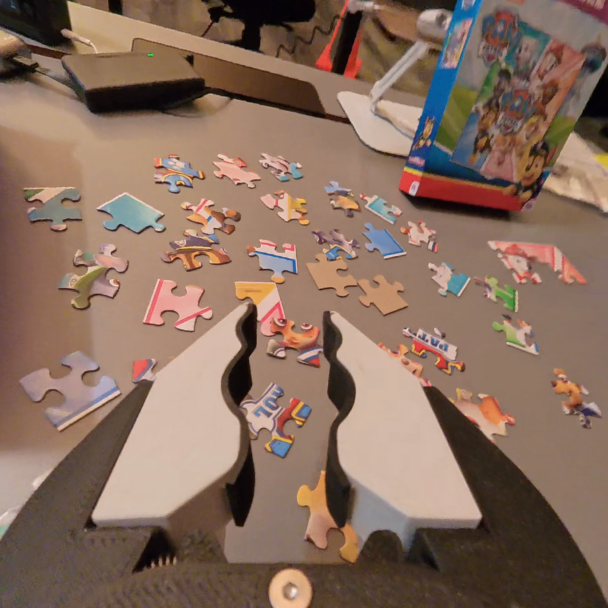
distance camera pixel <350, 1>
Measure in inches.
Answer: 15.7 in
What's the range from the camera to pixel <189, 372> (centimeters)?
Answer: 9.6 cm
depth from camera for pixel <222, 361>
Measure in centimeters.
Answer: 10.1 cm
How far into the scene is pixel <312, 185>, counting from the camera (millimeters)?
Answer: 411 mm
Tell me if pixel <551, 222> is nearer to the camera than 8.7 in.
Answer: nope
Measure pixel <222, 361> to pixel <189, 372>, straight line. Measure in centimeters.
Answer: 1.0 cm
